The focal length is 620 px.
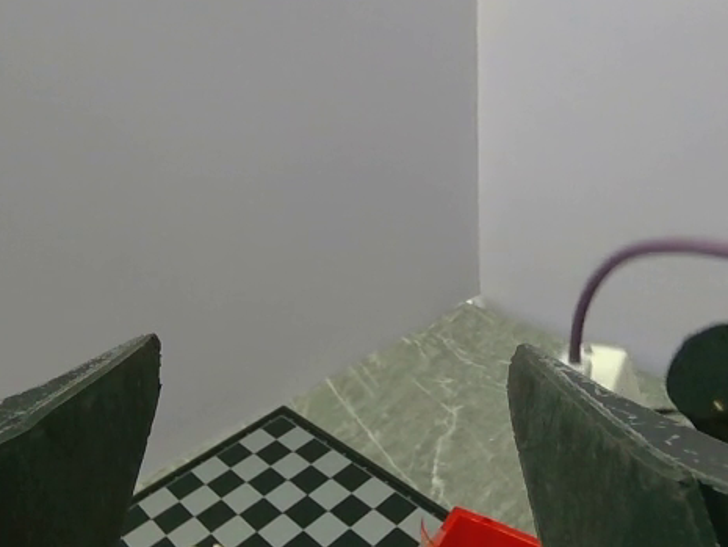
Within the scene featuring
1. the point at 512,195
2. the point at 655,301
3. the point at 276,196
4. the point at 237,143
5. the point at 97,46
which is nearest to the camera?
the point at 97,46

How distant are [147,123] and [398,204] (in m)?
0.407

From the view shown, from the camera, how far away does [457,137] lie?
0.989m

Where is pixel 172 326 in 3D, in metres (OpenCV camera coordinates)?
(-0.234, 0.065, 0.747)

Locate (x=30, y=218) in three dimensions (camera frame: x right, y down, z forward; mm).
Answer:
(-337, -55, 611)

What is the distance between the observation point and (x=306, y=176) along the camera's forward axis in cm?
81.7

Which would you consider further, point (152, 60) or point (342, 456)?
point (342, 456)

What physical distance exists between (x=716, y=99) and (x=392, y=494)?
1.963 feet

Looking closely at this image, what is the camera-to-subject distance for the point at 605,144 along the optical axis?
855mm

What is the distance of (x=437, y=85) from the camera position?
0.929 meters

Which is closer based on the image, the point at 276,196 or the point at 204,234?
the point at 204,234

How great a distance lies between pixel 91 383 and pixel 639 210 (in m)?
0.862

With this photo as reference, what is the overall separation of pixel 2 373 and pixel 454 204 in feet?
2.298

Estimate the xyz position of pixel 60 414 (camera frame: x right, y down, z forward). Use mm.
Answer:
(-49, 23, 98)

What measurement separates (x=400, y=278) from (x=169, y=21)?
0.513 m

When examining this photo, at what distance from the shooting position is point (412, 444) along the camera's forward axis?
790 mm

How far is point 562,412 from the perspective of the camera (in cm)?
10.9

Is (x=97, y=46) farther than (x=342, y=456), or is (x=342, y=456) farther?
(x=342, y=456)

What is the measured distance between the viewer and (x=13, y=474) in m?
0.085

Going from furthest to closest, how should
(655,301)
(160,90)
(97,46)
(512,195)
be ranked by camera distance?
(512,195) > (655,301) > (160,90) > (97,46)

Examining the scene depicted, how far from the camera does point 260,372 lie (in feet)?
2.806

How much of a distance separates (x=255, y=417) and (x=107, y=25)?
0.531 meters

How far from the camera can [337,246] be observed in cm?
88.6
